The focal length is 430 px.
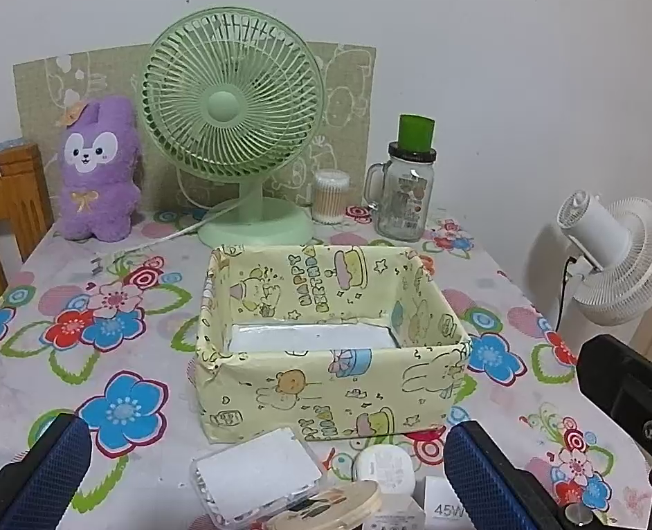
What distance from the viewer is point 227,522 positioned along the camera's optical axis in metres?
0.228

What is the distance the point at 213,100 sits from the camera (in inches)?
16.68

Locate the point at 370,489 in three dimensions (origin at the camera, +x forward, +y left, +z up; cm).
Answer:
(23.9, -3.2, -13.8)

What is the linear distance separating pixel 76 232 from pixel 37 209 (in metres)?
0.113

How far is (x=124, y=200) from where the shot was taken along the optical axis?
0.572 metres

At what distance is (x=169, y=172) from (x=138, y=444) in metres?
0.488

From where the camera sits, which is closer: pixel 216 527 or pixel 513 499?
pixel 513 499

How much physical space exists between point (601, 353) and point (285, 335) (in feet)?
1.134

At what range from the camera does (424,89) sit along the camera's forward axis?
2.272ft

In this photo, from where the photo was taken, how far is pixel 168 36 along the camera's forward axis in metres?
0.398

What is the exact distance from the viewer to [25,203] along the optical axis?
0.578 m

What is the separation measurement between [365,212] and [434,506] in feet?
1.805

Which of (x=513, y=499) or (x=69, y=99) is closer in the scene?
(x=513, y=499)

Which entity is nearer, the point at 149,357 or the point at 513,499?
the point at 513,499

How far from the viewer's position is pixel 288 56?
1.370 ft

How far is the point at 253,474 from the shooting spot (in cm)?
26.1

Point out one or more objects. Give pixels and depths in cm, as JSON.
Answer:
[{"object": "round cream tin", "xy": [324, 512], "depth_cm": 22.6}]

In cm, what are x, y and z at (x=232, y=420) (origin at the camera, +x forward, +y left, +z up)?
(29.7, 6.8, -11.6)
